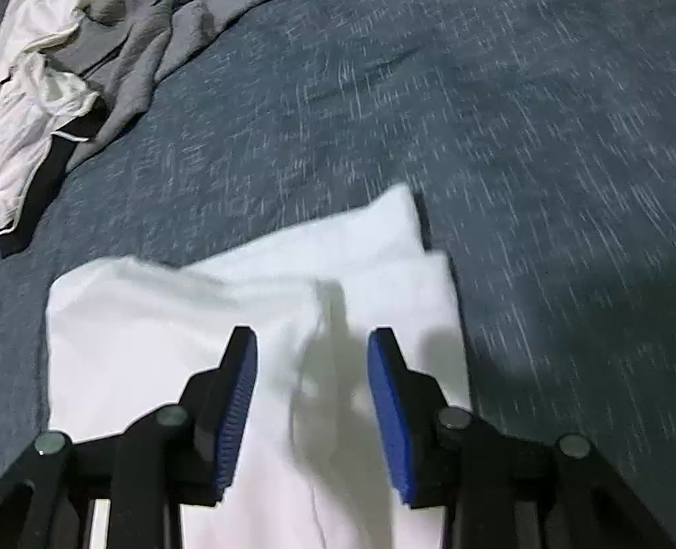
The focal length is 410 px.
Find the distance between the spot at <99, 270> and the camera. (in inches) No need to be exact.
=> Roughly 8 inches.
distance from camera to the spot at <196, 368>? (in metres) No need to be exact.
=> It's about 0.17 metres away.
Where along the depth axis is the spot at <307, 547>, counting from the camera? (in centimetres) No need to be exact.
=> I'd say 13 centimetres.
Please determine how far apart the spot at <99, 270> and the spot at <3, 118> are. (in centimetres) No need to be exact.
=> Just about 32 centimetres.
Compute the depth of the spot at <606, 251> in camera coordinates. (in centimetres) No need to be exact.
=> Somewhere near 15 centimetres.
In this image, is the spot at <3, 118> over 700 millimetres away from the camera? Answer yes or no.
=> no
